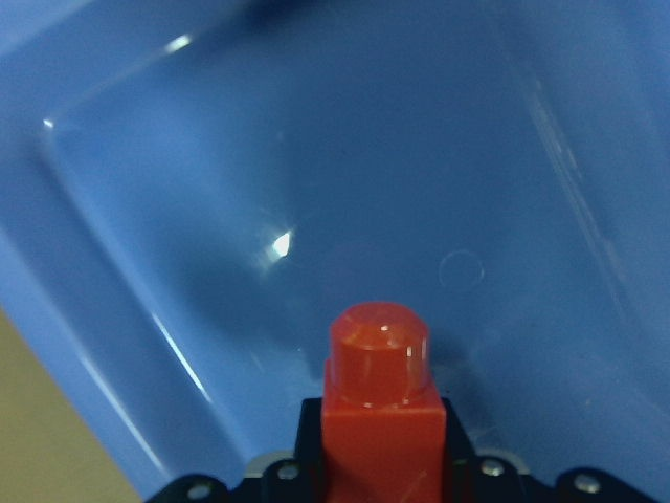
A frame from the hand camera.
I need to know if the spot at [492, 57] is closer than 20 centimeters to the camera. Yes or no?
Yes

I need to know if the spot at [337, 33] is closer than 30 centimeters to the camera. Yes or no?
Yes

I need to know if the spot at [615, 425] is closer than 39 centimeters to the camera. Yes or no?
Yes

